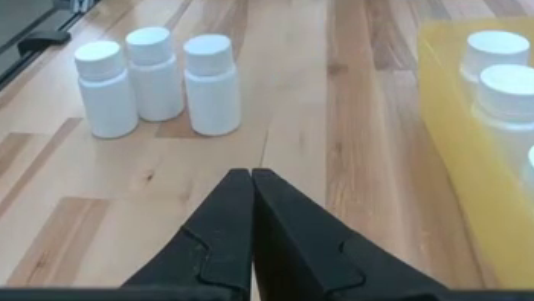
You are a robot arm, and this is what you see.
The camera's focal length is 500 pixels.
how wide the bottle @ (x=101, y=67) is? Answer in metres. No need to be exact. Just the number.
0.04
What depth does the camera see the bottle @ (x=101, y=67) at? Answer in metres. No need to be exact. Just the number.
0.37
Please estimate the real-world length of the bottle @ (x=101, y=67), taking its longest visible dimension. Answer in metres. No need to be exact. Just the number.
0.08
